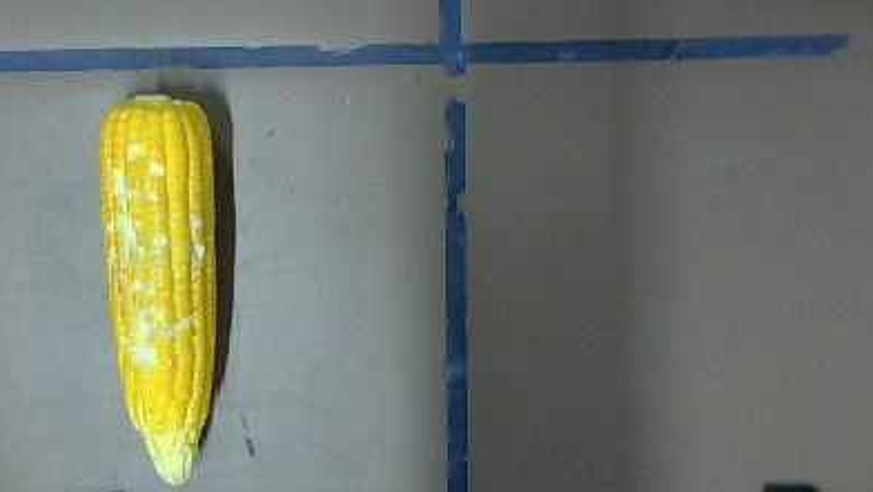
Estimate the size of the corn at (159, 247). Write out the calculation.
True span: about 18.4 cm
Edges: (153, 96), (170, 480)
Apparent span = sqrt((170 - 153)^2 + (480 - 96)^2) = 384 px
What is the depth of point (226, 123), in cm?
48.1
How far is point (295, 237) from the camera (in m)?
0.489
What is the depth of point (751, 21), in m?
0.473
